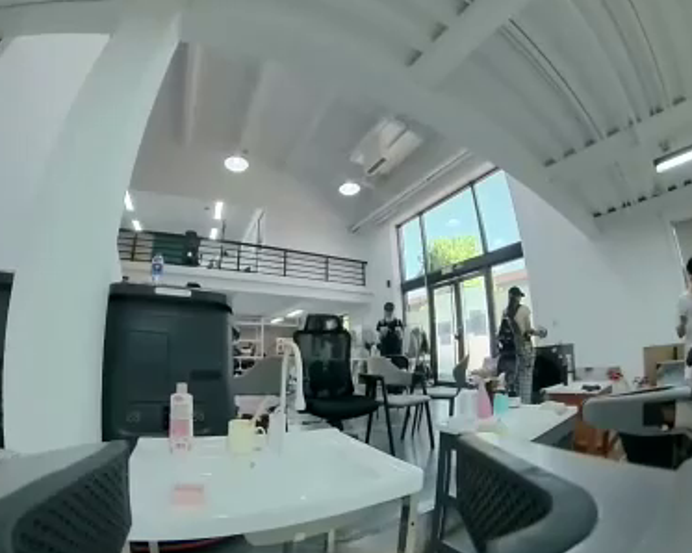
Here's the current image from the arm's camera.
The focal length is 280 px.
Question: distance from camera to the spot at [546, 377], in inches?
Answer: I'd say 126.6 in.

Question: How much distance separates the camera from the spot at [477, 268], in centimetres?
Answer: Close to 548.7 cm.

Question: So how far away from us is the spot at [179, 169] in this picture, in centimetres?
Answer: The depth is 544.0 cm.

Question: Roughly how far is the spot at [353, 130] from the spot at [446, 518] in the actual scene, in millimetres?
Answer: Somewhere around 6279 mm.

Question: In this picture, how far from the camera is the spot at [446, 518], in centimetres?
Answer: Looks like 99.3 cm.

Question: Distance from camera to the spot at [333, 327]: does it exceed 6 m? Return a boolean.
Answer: False

